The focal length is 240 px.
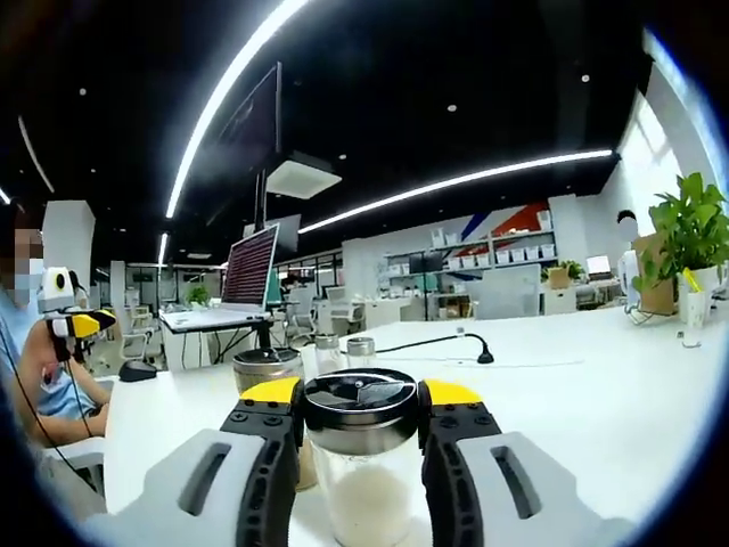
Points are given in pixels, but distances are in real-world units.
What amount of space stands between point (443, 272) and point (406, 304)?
184.2 cm

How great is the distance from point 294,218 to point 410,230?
3922 millimetres

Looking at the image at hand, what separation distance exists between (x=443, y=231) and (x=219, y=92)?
16.281ft

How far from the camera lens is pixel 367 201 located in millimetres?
4340

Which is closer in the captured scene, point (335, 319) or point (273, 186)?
point (273, 186)

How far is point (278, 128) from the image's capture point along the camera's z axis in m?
0.48

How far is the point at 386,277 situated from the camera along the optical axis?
537.2cm

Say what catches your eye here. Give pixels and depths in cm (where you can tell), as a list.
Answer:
- tabletop (592,393)
- seasoning bottle (361,455): 8.2 cm

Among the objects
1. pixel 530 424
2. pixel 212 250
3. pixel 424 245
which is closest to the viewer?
pixel 530 424

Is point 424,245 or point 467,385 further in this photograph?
point 424,245

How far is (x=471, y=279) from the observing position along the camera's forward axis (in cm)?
477.0

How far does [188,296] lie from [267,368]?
3.12 m

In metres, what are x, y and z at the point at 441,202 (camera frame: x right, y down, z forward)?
(1.632, -1.442, 4.613)

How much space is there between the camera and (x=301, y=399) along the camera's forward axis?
0.09 m

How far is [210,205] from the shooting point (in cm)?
78.7

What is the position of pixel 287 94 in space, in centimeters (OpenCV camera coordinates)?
(-72.2, -173.3, 178.0)

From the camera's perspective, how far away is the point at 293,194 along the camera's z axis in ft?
11.39

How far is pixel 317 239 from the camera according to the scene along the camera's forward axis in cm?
534.3
